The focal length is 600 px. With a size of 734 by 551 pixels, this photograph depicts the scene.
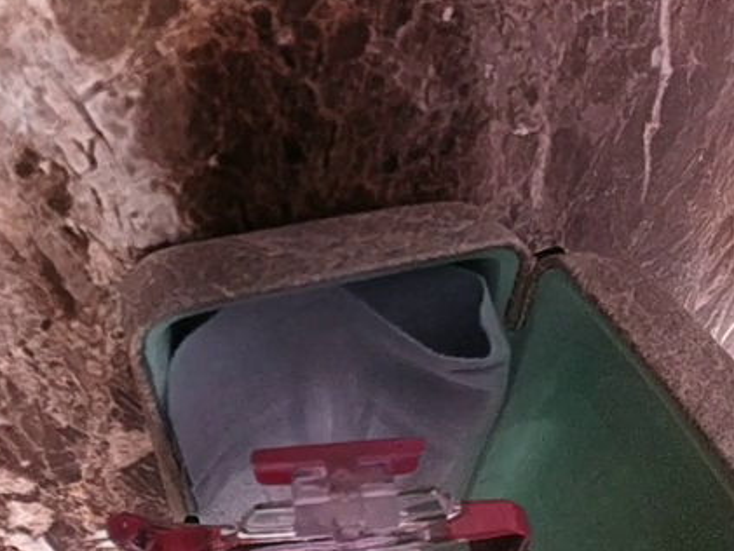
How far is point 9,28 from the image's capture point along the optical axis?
0.194 feet

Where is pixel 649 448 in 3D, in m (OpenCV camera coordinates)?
(0.038, 0.023, 0.071)

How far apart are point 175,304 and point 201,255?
10 millimetres

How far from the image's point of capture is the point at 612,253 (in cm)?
13.8

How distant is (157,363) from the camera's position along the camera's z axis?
0.078m

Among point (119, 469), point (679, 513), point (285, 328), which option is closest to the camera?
point (679, 513)

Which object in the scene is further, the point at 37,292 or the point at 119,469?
the point at 119,469

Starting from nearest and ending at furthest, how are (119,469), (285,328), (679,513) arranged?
1. (679,513)
2. (285,328)
3. (119,469)

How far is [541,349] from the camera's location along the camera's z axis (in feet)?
0.311

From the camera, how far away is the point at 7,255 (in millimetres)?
76

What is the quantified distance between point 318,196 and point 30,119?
45 mm

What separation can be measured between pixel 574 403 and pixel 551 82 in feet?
0.181

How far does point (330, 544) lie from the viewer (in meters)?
0.068

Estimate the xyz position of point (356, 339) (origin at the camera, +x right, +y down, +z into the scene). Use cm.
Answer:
(-0.2, 1.0, 9.2)

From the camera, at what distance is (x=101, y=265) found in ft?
0.277

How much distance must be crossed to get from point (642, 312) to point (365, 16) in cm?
5.8

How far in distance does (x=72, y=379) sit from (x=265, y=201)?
4.7cm

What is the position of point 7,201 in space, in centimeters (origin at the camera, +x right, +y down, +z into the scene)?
(-5.0, -1.0, 7.2)

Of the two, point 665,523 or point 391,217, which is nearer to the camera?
point 665,523

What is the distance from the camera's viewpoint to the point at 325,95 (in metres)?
0.084

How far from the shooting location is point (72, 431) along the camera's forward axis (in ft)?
0.332

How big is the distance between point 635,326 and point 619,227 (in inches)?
2.52

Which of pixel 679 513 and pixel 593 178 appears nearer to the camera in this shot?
pixel 679 513
